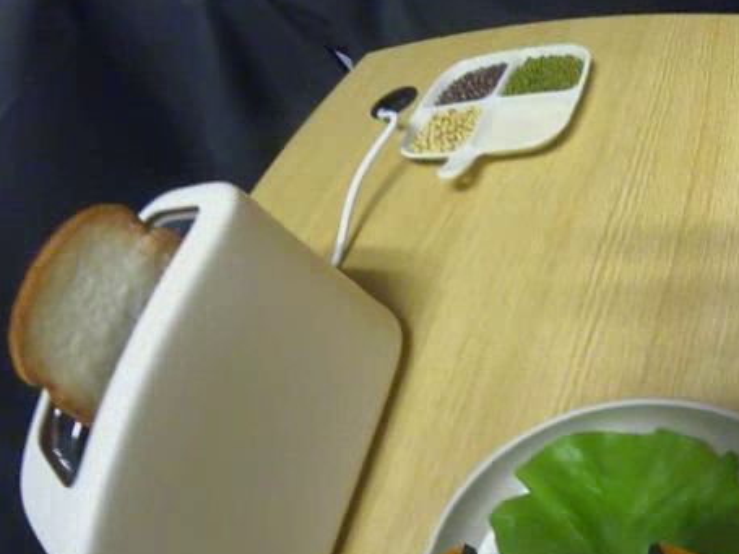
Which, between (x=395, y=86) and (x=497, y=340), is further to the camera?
(x=395, y=86)

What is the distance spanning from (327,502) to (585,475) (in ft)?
0.475

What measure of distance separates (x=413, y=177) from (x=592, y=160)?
6.08 inches

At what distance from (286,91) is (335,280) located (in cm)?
77.4

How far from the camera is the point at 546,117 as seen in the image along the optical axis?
0.377m

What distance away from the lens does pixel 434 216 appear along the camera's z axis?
0.403 m

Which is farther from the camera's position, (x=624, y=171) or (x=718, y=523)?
(x=624, y=171)

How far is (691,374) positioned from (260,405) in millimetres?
212

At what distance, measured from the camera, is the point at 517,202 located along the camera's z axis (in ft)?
1.190

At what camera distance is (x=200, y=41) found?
0.829 m

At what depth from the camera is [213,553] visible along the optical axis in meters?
0.216

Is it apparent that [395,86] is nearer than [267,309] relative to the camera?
No

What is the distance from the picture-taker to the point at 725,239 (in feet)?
0.833

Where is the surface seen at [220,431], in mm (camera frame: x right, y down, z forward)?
(-70, 73, 223)

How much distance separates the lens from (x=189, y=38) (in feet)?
2.699

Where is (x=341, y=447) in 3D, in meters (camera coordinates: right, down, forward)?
(-0.020, 0.105, 0.282)

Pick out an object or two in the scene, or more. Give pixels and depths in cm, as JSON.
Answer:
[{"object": "toaster", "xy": [221, 402], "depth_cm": 22.4}]

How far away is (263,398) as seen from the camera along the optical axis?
0.797 ft
